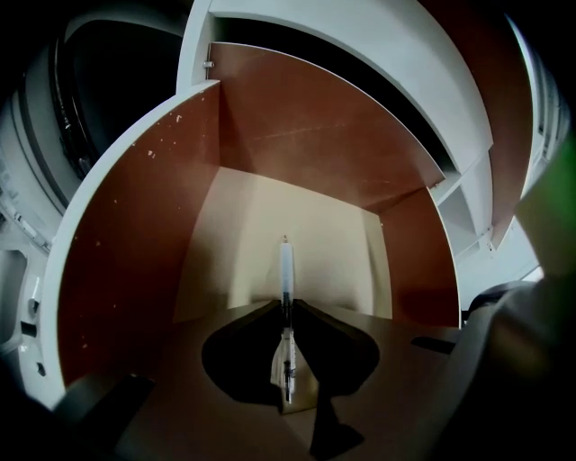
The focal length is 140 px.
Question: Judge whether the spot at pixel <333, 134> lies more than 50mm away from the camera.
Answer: Yep

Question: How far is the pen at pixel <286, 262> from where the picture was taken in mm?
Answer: 136

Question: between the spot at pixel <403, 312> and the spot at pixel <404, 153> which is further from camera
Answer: spot at pixel <403, 312>

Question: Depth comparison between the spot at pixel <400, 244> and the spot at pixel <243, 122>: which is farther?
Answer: spot at pixel <400, 244>

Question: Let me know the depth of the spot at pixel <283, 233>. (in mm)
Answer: 150

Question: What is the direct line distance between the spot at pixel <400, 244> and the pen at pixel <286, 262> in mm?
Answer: 180

